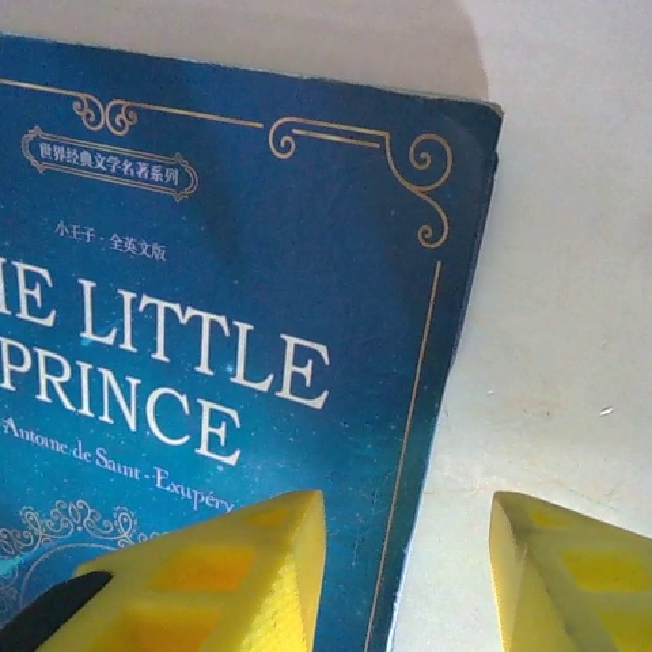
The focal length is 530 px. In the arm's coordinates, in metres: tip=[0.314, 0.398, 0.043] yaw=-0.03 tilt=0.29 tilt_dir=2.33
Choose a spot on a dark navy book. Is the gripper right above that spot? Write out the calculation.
Dark navy book: at (223, 257)
Going straight down, the gripper lands at: (423, 473)
Gap right in the image: about -0.038 m
Gap up in the image: about 0.044 m
Image right, in the arm's axes = (cos(yaw), sin(yaw)) = (cos(-0.03), sin(-0.03)) = (1.000, -0.030)
Image up, in the arm's axes = (-sin(yaw), cos(yaw)) = (0.030, 1.000)
Move = gap right * image right + gap up * image up = -0.038 * (1.000, -0.030) + 0.044 * (0.030, 1.000) = (-0.037, 0.045) m
Target = tip + move = (0.314, 0.398) + (-0.037, 0.045) = (0.277, 0.443) m
Length of the move = sqrt((-0.037)^2 + 0.045^2) = 0.058 m
Lined up (within 0.02 m)? 0.058 >= 0.02, so no
